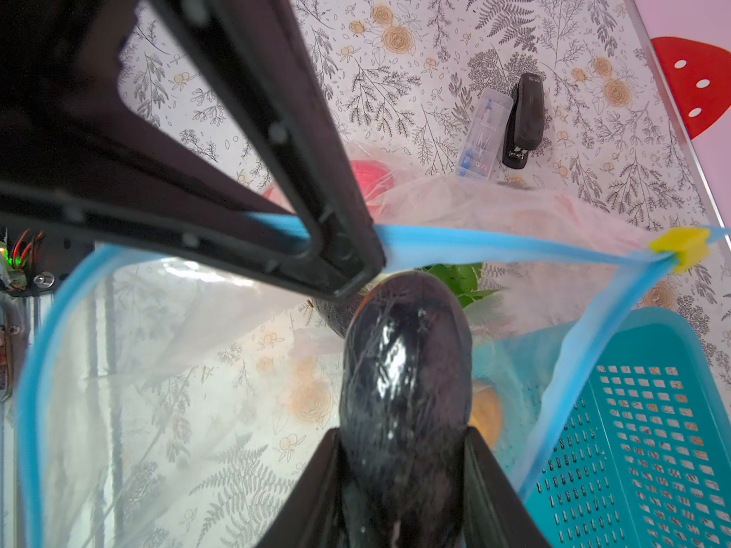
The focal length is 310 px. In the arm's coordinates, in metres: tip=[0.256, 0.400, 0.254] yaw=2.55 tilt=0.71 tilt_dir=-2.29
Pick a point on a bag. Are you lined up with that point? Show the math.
Bag: pixel (165, 336)
Spot straight below the gripper: (399, 447)
Offset right in the image ≈ -0.213 m
Offset up in the image ≈ 0.040 m
Image right, in the arm's axes = (cos(yaw), sin(yaw)) = (cos(2.55), sin(2.55)) = (-0.830, 0.558)
Image up, in the arm's axes = (-sin(yaw), cos(yaw)) = (-0.558, -0.830)
Move = offset right · image right + offset up · image up = -0.213 · (-0.830, 0.558) + 0.040 · (-0.558, -0.830) = (0.154, -0.152) m
Goal = tip + move = (0.256, 0.400) + (0.154, -0.152) = (0.410, 0.248) m
Length of the move = √(0.154² + (-0.152)²) = 0.216 m
Lined up (within 0.02 m)? 0.216 ≥ 0.02, so no
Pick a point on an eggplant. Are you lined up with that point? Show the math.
Eggplant: pixel (403, 346)
Spot straight below the gripper: (399, 447)
Offset right in the image ≈ -0.002 m
Offset up in the image ≈ 0.028 m
Image right, in the arm's axes = (cos(yaw), sin(yaw)) = (cos(2.55), sin(2.55)) = (-0.830, 0.558)
Image up, in the arm's axes = (-sin(yaw), cos(yaw)) = (-0.558, -0.830)
Move = offset right · image right + offset up · image up = -0.002 · (-0.830, 0.558) + 0.028 · (-0.558, -0.830) = (-0.014, -0.024) m
Goal = tip + move = (0.256, 0.400) + (-0.014, -0.024) = (0.242, 0.376) m
Length of the move = √((-0.014)² + (-0.024)²) = 0.028 m
Lined up (within 0.02 m)? 0.028 ≥ 0.02, so no
